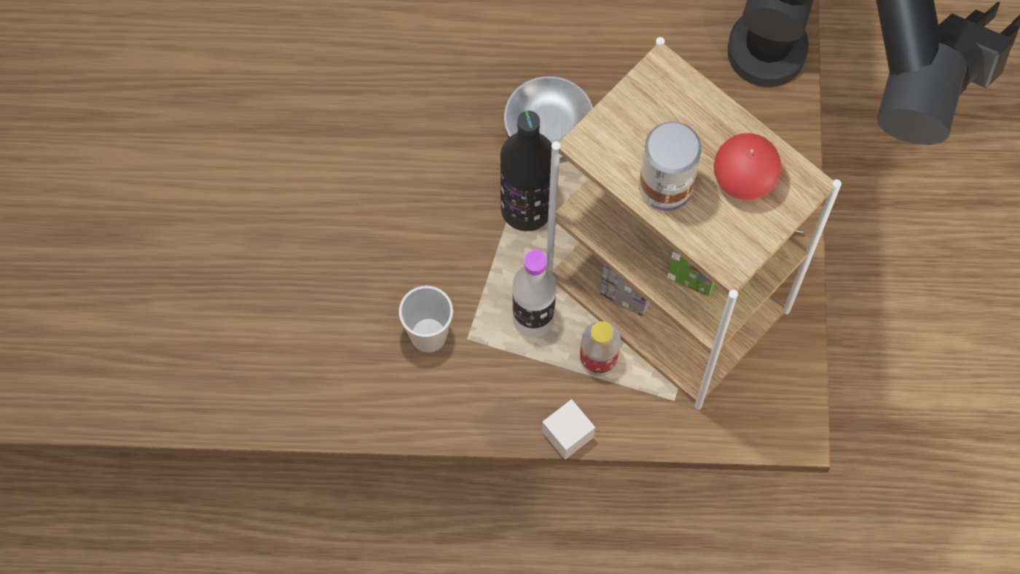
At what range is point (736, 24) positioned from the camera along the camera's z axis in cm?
298.2

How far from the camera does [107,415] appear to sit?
2809mm

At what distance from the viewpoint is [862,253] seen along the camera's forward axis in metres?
3.555

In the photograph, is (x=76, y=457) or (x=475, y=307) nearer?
(x=475, y=307)

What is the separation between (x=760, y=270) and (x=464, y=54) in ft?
2.095

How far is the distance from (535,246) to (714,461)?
40.5 cm

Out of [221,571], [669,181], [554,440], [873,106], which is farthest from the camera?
[873,106]

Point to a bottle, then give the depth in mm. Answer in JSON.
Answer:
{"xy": [526, 175], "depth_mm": 2720}

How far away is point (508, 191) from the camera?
109.69 inches

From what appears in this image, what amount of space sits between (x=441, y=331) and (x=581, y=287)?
0.765 feet

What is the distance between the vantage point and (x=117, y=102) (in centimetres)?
297.4

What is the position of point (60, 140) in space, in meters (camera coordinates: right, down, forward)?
(-0.663, -0.216, 2.953)

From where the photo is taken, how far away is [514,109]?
9.687 feet

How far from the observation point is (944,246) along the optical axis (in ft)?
11.678

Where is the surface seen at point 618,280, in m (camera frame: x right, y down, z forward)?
(0.150, -0.009, 2.762)

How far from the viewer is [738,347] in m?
2.826

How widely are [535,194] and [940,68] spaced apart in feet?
2.001

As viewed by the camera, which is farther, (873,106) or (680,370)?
(873,106)
